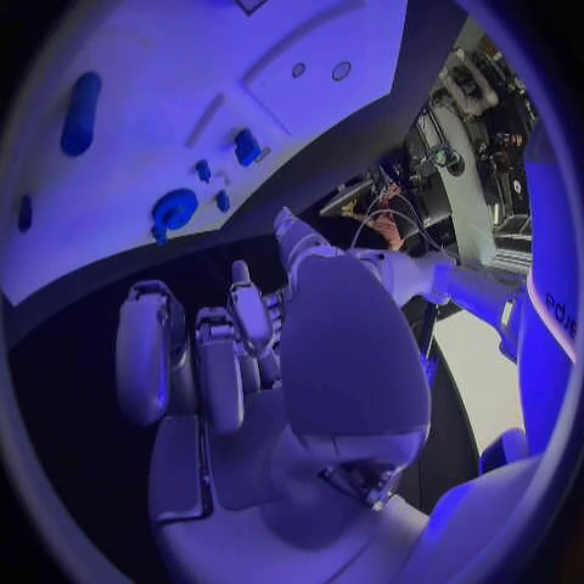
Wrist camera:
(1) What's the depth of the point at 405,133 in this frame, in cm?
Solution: 28.9 cm
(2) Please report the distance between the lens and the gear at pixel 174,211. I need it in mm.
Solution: 164 mm
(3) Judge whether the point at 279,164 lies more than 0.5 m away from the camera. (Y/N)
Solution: N
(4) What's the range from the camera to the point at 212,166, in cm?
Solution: 15.7 cm
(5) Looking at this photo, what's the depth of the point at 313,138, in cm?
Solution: 20.4 cm
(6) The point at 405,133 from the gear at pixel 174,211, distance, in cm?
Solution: 53.1 cm
